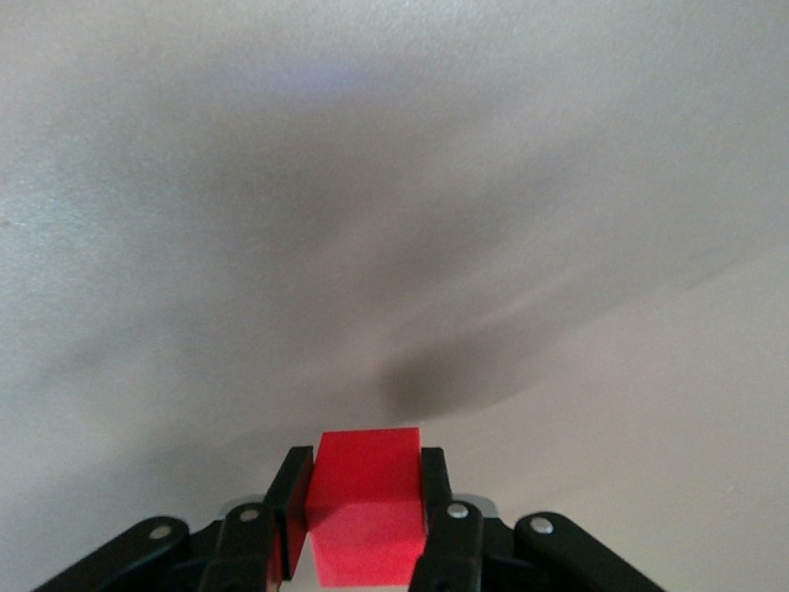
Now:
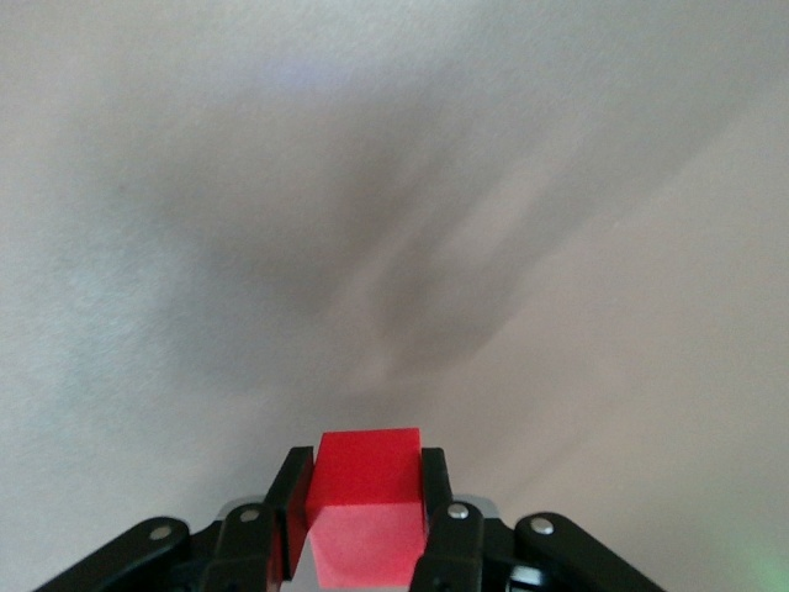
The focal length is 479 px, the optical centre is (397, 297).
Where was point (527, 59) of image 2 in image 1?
[362, 269]
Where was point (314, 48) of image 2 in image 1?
[151, 202]
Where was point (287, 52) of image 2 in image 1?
[122, 198]
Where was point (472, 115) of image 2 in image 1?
[300, 299]
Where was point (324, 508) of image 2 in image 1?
moved
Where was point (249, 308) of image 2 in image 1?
[39, 402]
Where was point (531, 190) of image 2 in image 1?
[348, 375]
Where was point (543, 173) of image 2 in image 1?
[361, 364]
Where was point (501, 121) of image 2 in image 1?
[327, 312]
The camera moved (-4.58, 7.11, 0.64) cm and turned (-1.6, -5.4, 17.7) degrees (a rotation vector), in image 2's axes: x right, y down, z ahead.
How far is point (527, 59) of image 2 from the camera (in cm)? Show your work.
Match in image 1: (362, 269)
Lens distortion: small
Without the rotation = (362, 269) rotated by (1.6, 5.4, -17.7) degrees = (398, 261)
Disparity in y = 261 - 59 = 202 px
Pixels from centre = 261 - 297 = -36 px
Depth = (focal length * move down - pixels from centre * move ahead) / disparity = (479 * 7.11 - (-36) * 0.64) / 202 = (3405.69 - (-23.04)) / 202 = 3428.73 / 202 = 17.0 cm
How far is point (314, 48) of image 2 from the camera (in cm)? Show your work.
Match in image 1: (151, 202)
Lens distortion: small
Without the rotation = (151, 202) rotated by (1.6, 5.4, -17.7) degrees = (186, 262)
Disparity in y = 262 - 48 = 214 px
Pixels from centre = 262 - 297 = -35 px
Depth = (focal length * move down - pixels from centre * move ahead) / disparity = (479 * 7.11 - (-35) * 0.64) / 214 = (3405.69 - (-22.4)) / 214 = 3428.09 / 214 = 16.0 cm
